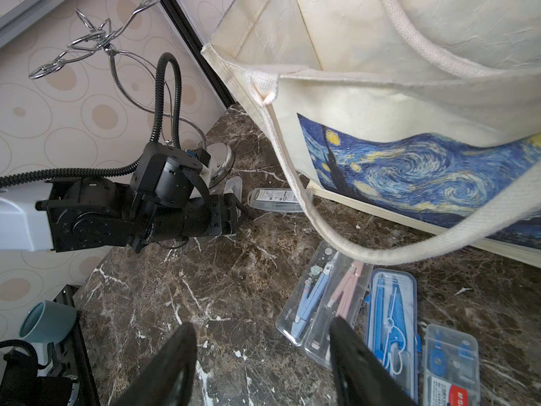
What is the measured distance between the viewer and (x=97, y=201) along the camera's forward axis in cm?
23.2

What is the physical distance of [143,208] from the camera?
26.8 centimetres

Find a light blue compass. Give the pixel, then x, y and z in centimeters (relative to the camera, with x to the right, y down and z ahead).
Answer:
[313,292], at (6.0, 11.6, 32.1)

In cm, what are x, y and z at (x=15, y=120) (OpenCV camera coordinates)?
(-55.3, -16.6, 46.4)

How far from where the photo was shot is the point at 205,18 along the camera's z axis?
59.3cm

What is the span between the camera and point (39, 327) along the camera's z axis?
45.1cm

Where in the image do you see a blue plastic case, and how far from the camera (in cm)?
(391, 309), 27.2 cm

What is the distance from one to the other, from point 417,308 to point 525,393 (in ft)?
0.307

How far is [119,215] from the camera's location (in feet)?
0.818

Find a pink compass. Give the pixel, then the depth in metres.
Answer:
(346, 298), 0.297 metres

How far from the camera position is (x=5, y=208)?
0.627 ft

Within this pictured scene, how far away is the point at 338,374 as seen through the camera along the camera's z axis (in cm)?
8.5

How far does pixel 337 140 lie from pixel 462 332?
0.723 ft

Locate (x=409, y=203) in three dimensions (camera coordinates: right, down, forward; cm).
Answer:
(14.3, 0.1, 24.0)

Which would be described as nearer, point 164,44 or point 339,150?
point 339,150

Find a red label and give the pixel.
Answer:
[457,396]

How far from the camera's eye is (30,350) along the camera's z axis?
0.403 m

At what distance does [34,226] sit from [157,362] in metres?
0.234

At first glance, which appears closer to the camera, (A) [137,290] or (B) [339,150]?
(B) [339,150]

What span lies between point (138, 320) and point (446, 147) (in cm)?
54.3

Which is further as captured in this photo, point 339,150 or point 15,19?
point 15,19
